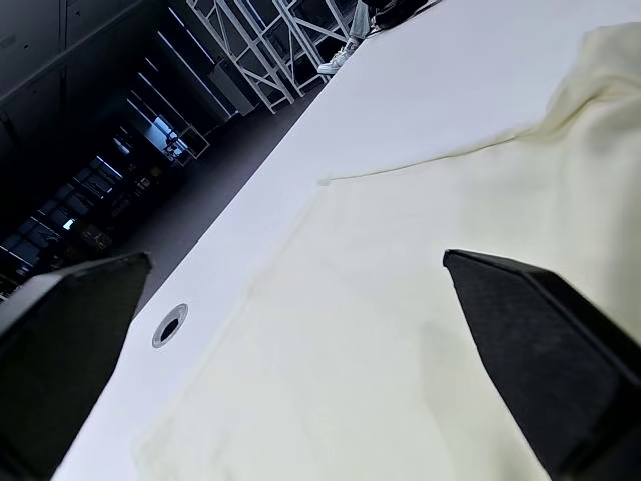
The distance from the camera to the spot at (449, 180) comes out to 245 millimeters.
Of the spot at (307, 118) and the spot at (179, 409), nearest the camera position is the spot at (179, 409).
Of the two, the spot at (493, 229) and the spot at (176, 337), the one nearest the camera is the spot at (493, 229).
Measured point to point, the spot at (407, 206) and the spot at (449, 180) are 38 millimeters apart.
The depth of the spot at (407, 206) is 257 millimeters.
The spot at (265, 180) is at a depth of 604 millimeters.
